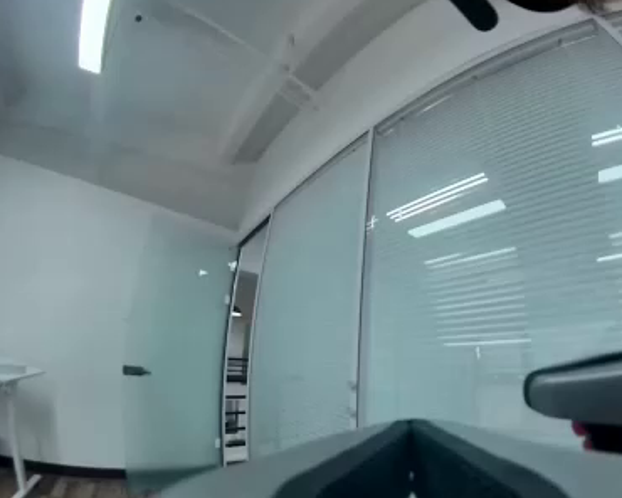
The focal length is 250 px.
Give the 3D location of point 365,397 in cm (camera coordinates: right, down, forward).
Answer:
(16.2, 50.7, 76.2)

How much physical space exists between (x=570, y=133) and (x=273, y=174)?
2258 mm

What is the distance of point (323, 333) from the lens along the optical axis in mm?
1066

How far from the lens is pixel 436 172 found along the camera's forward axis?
81.9 cm

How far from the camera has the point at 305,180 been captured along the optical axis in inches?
68.40

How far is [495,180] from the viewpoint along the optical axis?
61.4 cm

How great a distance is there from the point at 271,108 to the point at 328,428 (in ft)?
8.915

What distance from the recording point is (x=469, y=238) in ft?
2.064

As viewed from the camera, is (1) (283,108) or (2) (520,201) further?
(1) (283,108)

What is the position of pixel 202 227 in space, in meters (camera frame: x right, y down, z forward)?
(-1.100, -0.226, 2.693)

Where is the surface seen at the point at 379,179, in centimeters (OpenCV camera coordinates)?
(28.0, -30.9, 107.8)

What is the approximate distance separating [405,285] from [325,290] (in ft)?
1.488

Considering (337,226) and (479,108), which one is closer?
(479,108)

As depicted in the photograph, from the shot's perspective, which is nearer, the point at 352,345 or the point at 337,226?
the point at 352,345

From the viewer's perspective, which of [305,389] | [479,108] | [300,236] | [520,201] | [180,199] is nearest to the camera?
[520,201]

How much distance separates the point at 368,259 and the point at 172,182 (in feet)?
8.523

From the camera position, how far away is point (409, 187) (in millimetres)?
908

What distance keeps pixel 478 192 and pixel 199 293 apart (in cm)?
247.3

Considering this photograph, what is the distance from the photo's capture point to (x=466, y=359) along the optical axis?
1.708ft

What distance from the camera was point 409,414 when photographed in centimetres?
60.3

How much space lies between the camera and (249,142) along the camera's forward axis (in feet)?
9.741

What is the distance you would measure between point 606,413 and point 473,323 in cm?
57.9

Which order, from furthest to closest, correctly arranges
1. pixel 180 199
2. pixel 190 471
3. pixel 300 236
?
pixel 180 199
pixel 190 471
pixel 300 236
